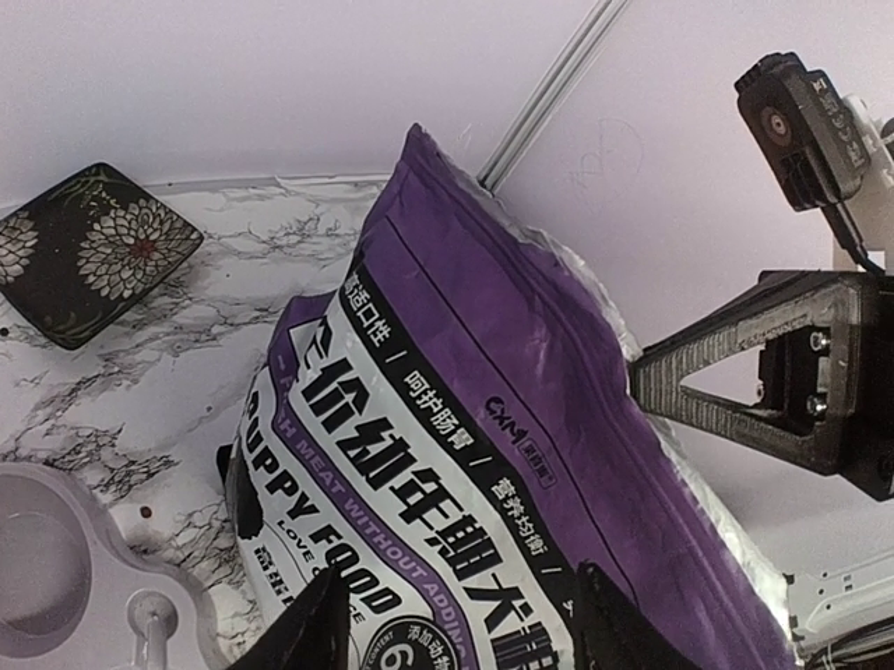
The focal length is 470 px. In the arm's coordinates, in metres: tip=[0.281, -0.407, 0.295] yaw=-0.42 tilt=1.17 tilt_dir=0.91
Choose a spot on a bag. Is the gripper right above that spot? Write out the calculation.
Bag: at (444, 445)
Spot straight below the gripper: (280, 631)
Offset right in the image ≈ 0.023 m
Offset up in the image ≈ 0.065 m
Image right, in the arm's axes = (cos(yaw), sin(yaw)) = (cos(-0.42), sin(-0.42)) = (0.913, -0.408)
Image up, in the arm's axes = (-sin(yaw), cos(yaw)) = (0.408, 0.913)
Move = offset right × image right + offset up × image up = 0.023 × (0.913, -0.408) + 0.065 × (0.408, 0.913) = (0.048, 0.050) m
Goal = tip + move = (0.281, -0.407) + (0.048, 0.050) = (0.329, -0.357) m
Length of the move = √(0.048² + 0.050²) = 0.069 m
Lined up (within 0.02 m)? 0.069 ≥ 0.02, so no
